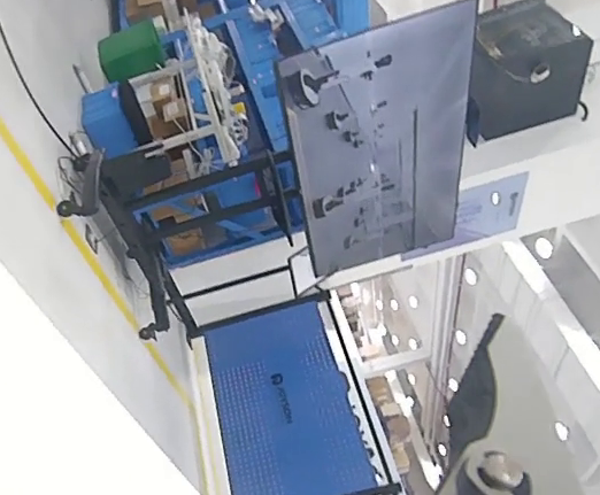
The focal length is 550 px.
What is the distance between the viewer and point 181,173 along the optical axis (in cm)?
304.3

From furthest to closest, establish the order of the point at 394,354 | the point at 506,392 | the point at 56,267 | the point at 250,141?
the point at 394,354, the point at 250,141, the point at 56,267, the point at 506,392

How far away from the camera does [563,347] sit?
20.743 ft

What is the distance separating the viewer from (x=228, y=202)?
10.401 feet

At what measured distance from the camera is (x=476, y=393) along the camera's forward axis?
0.362 ft

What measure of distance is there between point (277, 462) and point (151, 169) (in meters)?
2.045

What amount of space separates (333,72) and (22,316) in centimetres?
212.7

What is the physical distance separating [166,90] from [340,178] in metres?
1.481

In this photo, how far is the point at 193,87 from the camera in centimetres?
326.7

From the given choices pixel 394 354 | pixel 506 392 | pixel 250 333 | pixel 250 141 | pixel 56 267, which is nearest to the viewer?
pixel 506 392

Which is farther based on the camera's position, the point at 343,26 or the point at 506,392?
the point at 343,26

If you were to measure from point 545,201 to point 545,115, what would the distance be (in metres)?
0.588

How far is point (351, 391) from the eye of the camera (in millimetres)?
3751

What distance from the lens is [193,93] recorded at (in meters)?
3.223

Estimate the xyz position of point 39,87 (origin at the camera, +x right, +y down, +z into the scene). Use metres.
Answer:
(-1.207, -0.756, 2.466)

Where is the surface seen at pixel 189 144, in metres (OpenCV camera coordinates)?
(-0.620, -0.581, 3.090)

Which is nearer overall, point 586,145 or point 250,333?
point 586,145

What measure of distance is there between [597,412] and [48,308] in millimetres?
6168

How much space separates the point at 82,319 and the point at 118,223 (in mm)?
688

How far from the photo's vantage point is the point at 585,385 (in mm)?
6219

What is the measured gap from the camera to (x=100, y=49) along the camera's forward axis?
3991 millimetres

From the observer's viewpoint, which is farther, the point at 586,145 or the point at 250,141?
the point at 586,145

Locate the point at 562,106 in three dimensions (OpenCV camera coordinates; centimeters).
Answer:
(158.4, -85.4, 369.0)
